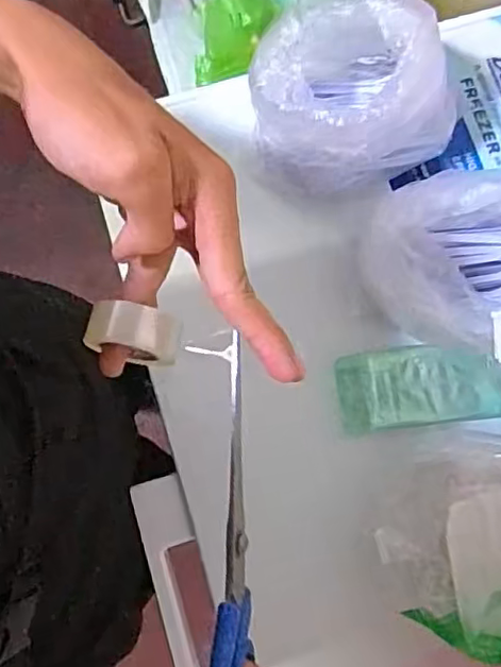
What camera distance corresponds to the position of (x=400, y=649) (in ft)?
1.74

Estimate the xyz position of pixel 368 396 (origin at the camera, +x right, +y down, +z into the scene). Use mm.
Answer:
(104, 55, 547)

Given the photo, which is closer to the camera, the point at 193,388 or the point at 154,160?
the point at 154,160

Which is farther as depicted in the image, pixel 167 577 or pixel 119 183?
pixel 167 577

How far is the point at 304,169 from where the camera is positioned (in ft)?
1.79

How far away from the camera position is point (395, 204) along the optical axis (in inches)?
20.54

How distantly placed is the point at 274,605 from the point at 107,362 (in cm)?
33.6

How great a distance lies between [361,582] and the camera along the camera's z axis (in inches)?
21.55

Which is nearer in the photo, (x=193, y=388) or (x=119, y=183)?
(x=119, y=183)

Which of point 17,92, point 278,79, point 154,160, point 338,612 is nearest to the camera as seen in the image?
point 154,160

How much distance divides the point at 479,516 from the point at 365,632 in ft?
0.53

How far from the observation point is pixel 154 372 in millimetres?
549

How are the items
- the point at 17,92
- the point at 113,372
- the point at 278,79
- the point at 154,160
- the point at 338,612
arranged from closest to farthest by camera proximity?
the point at 154,160 → the point at 17,92 → the point at 113,372 → the point at 278,79 → the point at 338,612

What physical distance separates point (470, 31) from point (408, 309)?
0.31 meters

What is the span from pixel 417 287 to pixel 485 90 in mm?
253

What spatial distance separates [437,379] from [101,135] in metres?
0.42

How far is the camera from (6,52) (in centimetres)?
24.9

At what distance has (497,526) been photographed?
17.50 inches

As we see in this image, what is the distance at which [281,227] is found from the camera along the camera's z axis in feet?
1.92

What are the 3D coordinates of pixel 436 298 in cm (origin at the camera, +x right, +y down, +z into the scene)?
(15.5, -2.9, 51.5)

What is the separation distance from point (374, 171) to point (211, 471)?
0.31 metres

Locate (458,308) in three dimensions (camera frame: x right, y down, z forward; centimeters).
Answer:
(17.5, -2.1, 52.0)

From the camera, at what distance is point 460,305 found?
0.52m
